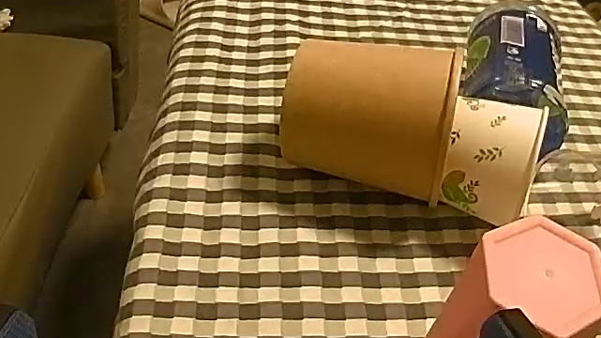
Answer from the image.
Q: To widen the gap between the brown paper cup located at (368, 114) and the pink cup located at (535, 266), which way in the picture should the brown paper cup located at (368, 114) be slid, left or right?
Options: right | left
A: left
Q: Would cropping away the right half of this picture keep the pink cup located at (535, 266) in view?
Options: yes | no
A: no
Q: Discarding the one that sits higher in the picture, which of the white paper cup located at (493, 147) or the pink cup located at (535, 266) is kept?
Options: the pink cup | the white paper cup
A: the pink cup
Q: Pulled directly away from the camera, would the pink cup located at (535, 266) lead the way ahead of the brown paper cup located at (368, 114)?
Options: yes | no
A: no
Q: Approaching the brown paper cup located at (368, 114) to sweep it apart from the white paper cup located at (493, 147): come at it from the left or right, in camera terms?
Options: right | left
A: right
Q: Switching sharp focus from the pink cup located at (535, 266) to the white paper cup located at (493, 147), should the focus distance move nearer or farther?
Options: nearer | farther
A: farther
